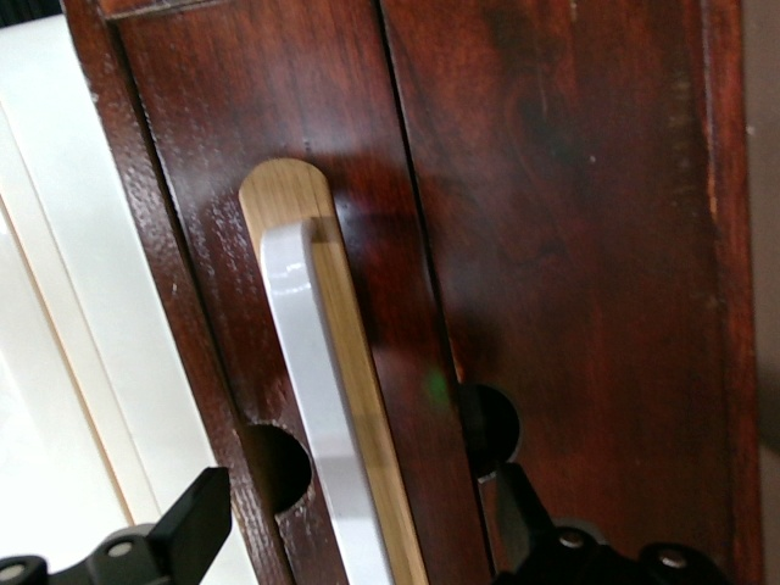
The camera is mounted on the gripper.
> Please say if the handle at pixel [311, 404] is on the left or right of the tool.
It's left for the handle at pixel [311, 404].
